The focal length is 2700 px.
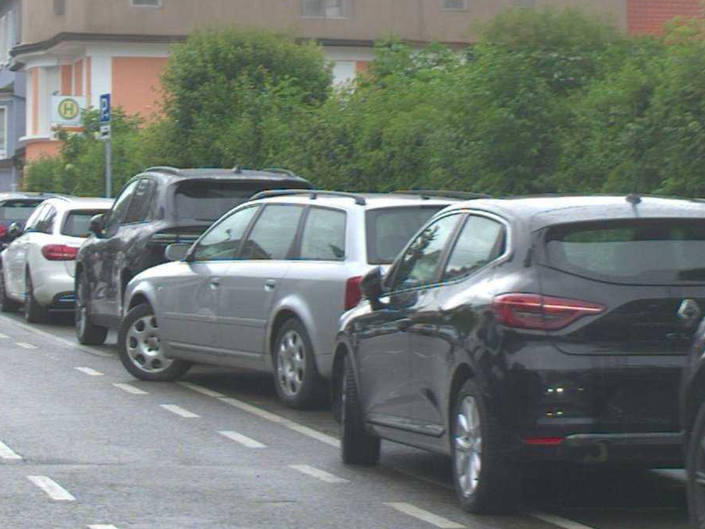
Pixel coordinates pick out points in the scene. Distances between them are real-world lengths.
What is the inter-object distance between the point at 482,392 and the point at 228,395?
5.71m

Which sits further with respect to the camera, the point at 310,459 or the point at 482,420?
the point at 310,459

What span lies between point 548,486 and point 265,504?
126cm

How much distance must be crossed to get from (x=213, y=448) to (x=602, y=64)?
11.5 m

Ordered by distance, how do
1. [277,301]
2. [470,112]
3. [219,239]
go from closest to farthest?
[277,301] < [219,239] < [470,112]

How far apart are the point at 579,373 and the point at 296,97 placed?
22111 mm

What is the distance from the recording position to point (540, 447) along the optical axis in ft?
39.1

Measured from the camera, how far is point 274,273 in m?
18.9

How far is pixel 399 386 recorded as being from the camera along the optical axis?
1408 centimetres

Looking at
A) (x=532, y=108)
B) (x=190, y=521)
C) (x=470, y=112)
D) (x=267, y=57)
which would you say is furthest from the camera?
(x=267, y=57)

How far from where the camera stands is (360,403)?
1505 centimetres

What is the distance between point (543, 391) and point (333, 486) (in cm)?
135

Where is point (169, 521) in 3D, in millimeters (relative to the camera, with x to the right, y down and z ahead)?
(-764, 1066, 11263)

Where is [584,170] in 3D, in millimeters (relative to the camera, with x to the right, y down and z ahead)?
(2087, -846, 24469)

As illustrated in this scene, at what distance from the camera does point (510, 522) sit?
11.2 metres

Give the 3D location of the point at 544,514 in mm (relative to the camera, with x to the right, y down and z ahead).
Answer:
(814, 1056, 11551)

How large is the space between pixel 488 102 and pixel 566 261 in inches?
562

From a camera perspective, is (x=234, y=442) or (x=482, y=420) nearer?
(x=482, y=420)

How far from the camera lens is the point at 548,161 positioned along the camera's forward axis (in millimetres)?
25061

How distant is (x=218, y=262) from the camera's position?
64.7ft

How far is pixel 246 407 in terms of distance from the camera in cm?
1691

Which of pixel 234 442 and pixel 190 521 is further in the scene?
pixel 234 442

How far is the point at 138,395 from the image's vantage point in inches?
702
